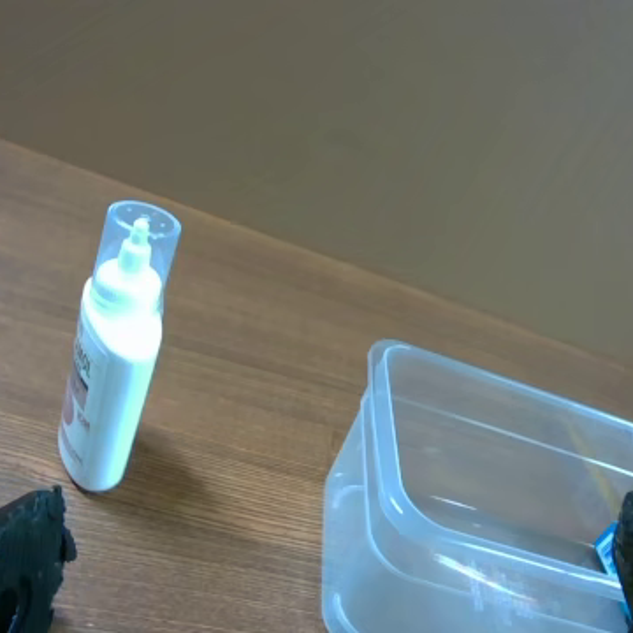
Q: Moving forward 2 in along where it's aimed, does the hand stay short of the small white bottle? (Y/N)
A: Y
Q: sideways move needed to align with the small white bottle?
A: Left by 3.7 in
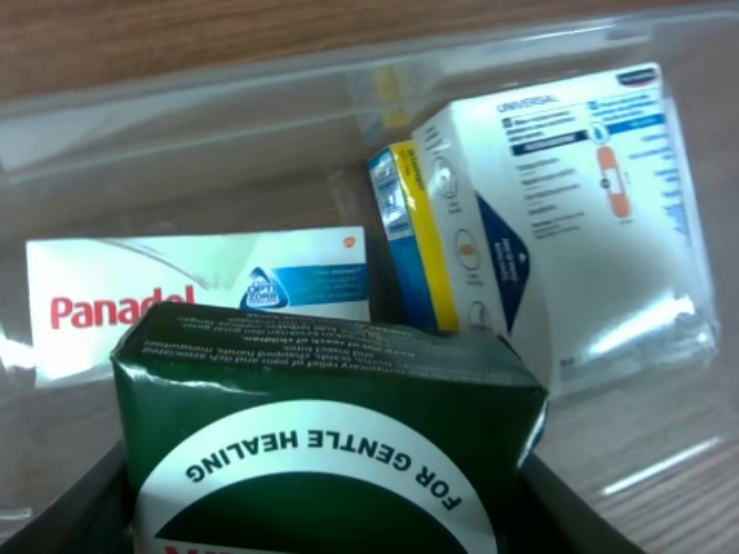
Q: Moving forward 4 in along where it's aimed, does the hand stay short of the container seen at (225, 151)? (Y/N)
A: Y
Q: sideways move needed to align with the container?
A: Left by 1.6 in
